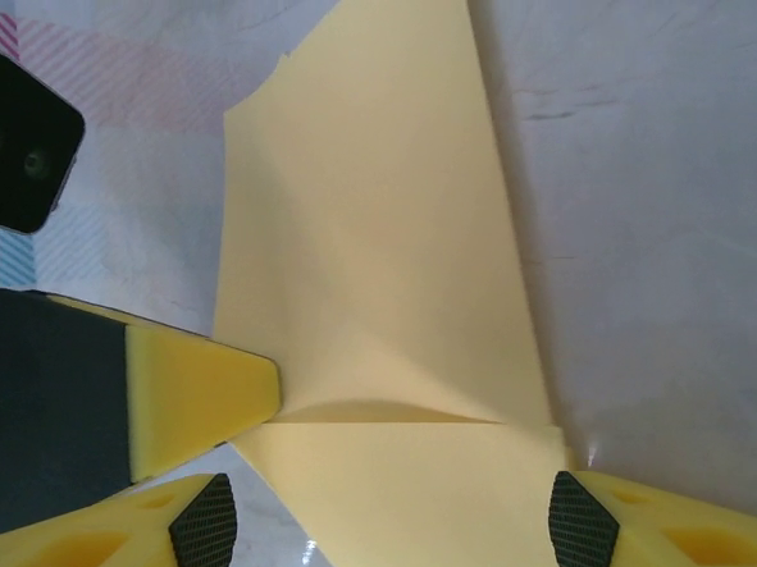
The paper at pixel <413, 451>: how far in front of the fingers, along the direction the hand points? 25 millimetres.
